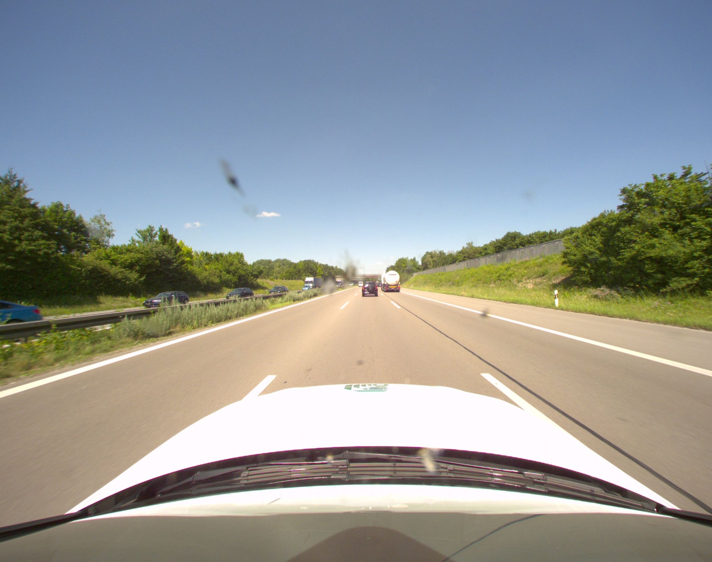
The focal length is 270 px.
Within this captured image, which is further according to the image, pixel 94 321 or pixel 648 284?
pixel 648 284

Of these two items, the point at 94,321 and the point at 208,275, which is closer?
the point at 94,321

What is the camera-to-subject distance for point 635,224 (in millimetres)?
14985

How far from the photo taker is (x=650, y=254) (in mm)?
12617

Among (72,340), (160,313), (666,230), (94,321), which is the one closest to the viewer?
(72,340)

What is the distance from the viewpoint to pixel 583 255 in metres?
17.5

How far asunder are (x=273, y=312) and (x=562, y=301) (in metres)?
17.6

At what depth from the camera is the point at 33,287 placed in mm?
25228

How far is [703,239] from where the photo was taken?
11286 millimetres

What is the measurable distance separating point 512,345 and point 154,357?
26.0 ft

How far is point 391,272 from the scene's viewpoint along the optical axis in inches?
1660

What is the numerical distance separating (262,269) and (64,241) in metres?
41.1

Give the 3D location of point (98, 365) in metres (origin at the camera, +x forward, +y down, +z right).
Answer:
(5.40, 1.62, -4.97)

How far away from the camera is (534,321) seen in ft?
32.5

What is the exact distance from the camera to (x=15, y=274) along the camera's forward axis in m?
24.4

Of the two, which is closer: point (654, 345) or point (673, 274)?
point (654, 345)

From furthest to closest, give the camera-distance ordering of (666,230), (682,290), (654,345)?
1. (666,230)
2. (682,290)
3. (654,345)

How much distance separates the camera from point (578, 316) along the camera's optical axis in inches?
445

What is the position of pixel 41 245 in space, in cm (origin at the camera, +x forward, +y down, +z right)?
(2488, -310, -2787)

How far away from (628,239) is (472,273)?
28.9 metres

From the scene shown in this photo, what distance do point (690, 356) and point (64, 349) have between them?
13.2m

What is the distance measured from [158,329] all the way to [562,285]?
24689 millimetres

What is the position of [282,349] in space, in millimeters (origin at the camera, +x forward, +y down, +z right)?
(6341, 1564, -1686)
